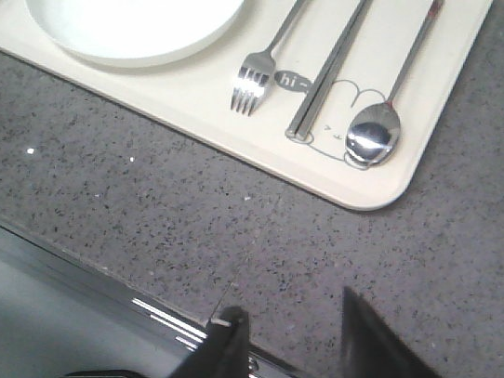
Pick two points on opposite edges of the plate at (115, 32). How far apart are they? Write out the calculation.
Physical span ~ 13.9 cm
Edge pixels: (46, 33), (222, 33)
Span in pixels = 222 - 46 = 176 px
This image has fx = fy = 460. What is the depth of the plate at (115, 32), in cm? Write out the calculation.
Distance = focal length * physical span / span in pixels = 460 * 13.9 / 176 = 36.3 cm
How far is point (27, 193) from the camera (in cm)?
31.3
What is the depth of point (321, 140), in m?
0.336
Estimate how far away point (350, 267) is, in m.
0.295
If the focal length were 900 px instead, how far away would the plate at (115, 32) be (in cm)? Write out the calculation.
Distance = focal length * physical span / span in pixels = 900 * 13.9 / 176 = 71.1 cm
